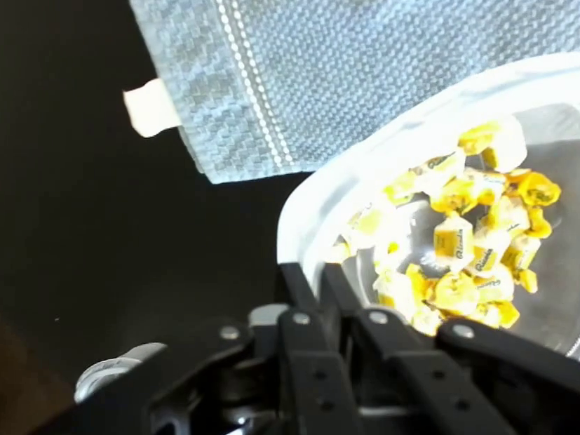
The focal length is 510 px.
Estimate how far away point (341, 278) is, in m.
0.161
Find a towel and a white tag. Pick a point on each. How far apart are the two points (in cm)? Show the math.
Towel: at (290, 74), depth ≈ 31.1 cm
White tag: at (147, 100), depth ≈ 36.0 cm
Offset across the image ≈ 9.3 cm
Depth offset = 36.0 - 31.1 = 4.9 cm
Total distance = √(offset across the image² + depth offset²) = √(9.3² + 4.9²) = 10.5 cm
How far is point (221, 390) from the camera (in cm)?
12.0
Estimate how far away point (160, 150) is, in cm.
38.8
